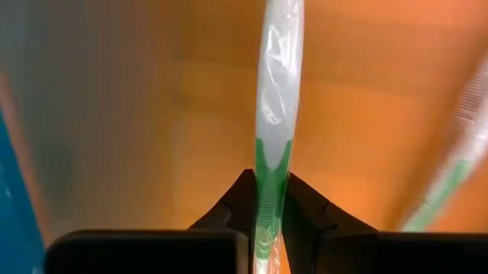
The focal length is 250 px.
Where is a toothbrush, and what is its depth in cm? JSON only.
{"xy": [280, 57], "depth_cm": 8.6}
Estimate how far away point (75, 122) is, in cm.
11.2
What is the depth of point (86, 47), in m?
0.097
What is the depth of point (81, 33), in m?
0.095
